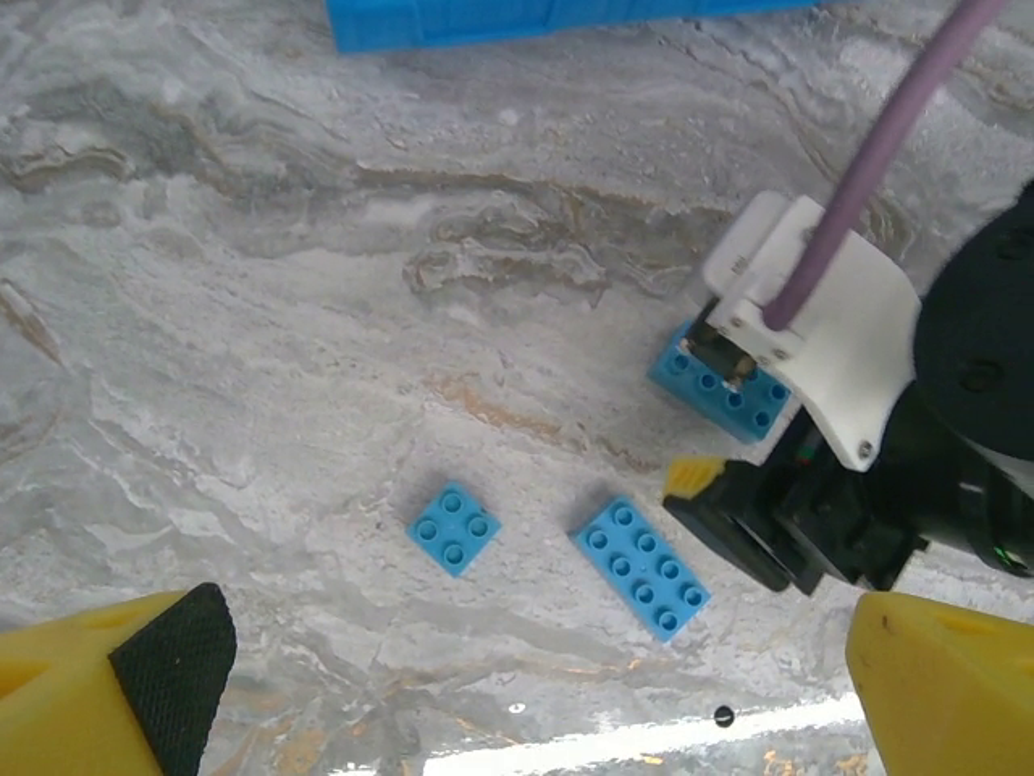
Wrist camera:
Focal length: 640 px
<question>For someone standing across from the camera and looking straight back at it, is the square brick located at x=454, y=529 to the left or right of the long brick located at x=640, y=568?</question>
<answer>Right</answer>
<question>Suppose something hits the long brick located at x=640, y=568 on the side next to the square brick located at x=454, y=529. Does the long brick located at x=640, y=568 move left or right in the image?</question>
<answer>Right</answer>
